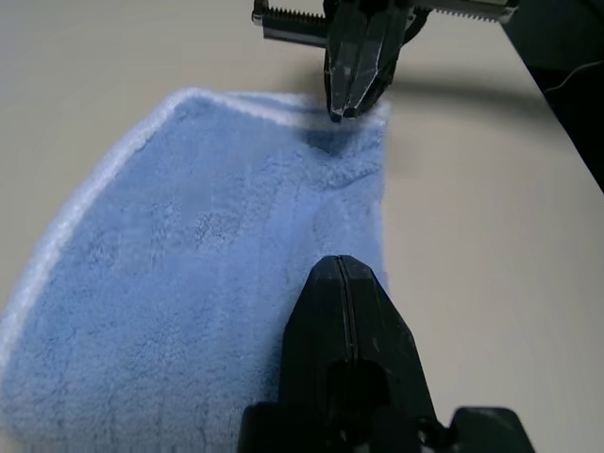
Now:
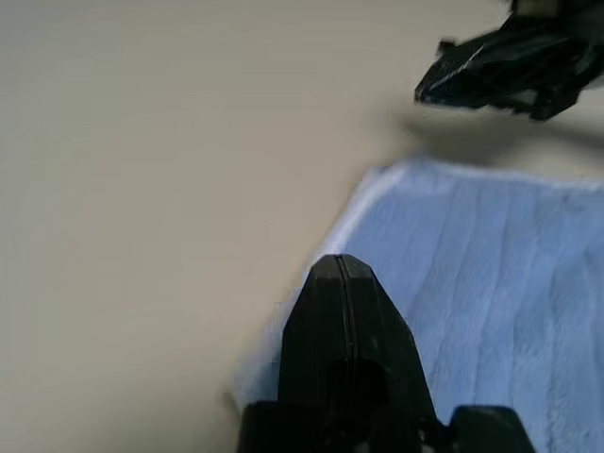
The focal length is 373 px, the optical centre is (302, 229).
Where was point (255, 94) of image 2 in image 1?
[3, 107]
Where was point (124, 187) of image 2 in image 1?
out of view
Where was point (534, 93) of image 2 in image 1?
moved
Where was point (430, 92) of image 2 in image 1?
moved
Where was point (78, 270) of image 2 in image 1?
out of view
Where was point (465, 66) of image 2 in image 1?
moved
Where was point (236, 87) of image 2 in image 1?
out of view
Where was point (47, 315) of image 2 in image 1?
out of view
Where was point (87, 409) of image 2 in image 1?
out of view
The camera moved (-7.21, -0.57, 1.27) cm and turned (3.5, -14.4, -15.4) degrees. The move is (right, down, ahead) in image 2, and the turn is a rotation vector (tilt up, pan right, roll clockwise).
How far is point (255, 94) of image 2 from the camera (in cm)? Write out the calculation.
Same point in image 1: (3, 107)
Lens distortion: small
With the camera's turn undone = (3, 107) rotated by (-3.5, 14.4, 15.4) degrees = (168, 94)
Disparity in x = 168 - 255 = -87 px
Pixels from centre = 168 - 302 = -134 px
Depth = (focal length * move right - pixels from centre * move ahead) / disparity = (373 * (-7.21) - (-134) * 1.27) / (-87) = (-2689.33 - (-170.18)) / (-87) = -2519.15 / (-87) = 29.0 cm
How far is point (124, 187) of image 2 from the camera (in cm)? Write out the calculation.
Same point in image 1: out of view, so can't triangulate
Depth ≈ 20.6 cm
